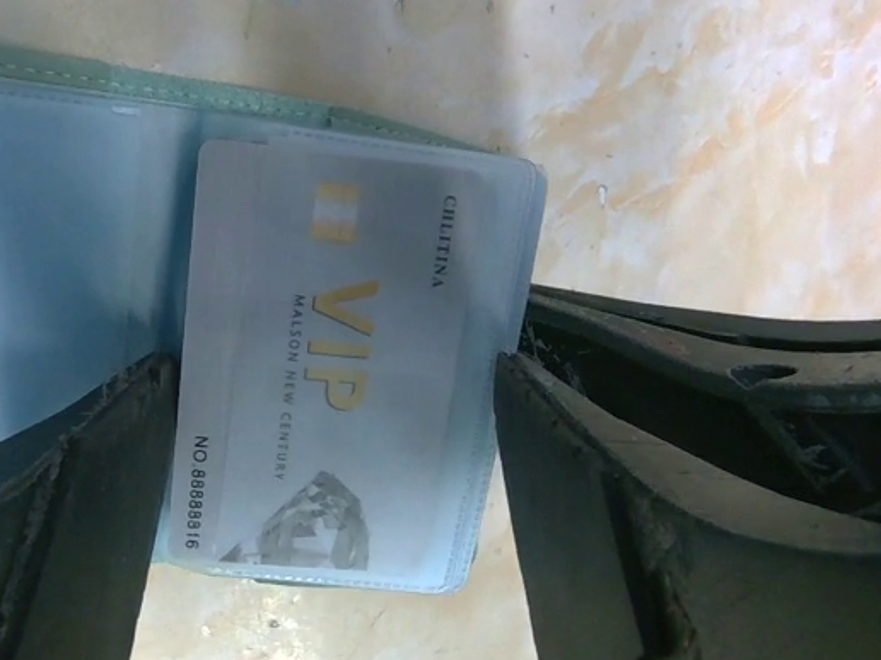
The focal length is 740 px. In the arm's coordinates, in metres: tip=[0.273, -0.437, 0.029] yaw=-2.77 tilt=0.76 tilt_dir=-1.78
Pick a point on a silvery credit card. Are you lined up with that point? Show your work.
Silvery credit card: at (337, 449)
Spot straight below the gripper: (331, 373)
Gap right in the picture: about -0.002 m
Gap up in the picture: about -0.014 m
Picture right, in the arm's axes = (cos(yaw), sin(yaw)) = (cos(-2.77), sin(-2.77)) = (-0.932, -0.363)
Picture up, in the arm's axes = (-sin(yaw), cos(yaw)) = (0.363, -0.932)
Move = gap right * picture right + gap up * picture up = -0.002 * (-0.932, -0.363) + (-0.014) * (0.363, -0.932) = (-0.003, 0.014) m
Target = tip + move = (0.273, -0.437) + (-0.003, 0.014) = (0.270, -0.423) m
Distance to move = sqrt((-0.003)^2 + 0.014^2) = 0.014 m
Lined up (within 0.02 m)? 0.014 < 0.02, so yes
